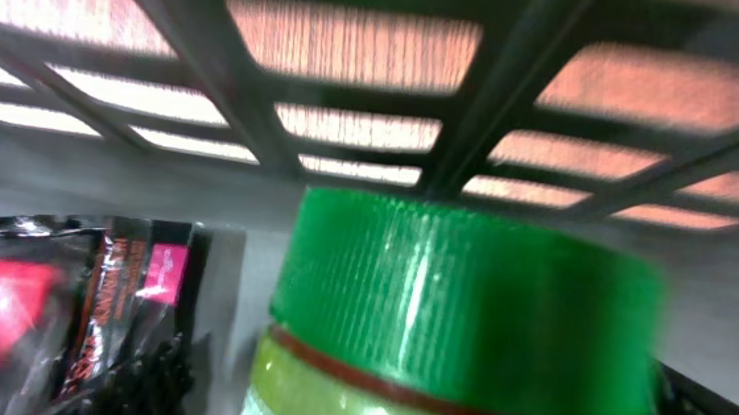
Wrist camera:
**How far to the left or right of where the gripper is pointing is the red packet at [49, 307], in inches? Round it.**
3 inches to the left

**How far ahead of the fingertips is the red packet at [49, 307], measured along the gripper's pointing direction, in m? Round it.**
approx. 0.01 metres

